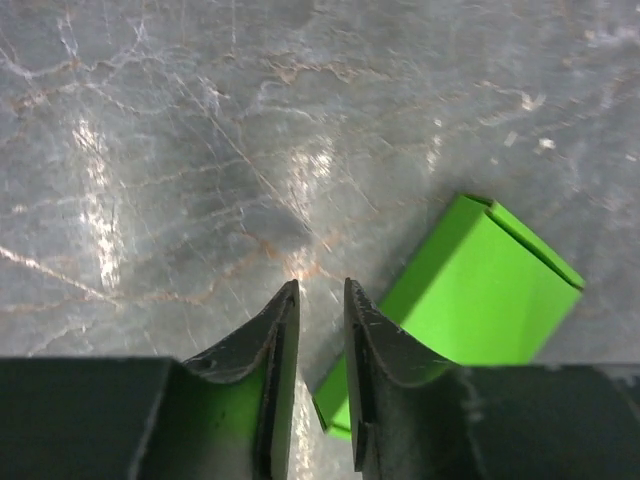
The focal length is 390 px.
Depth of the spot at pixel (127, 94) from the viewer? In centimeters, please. approximately 13.2 centimeters
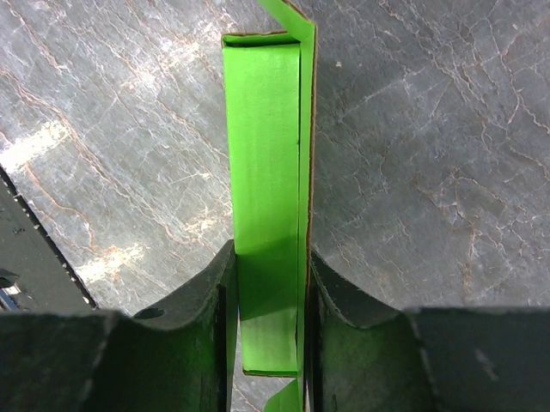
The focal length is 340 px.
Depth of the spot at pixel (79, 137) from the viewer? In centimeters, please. approximately 20.3 centimeters
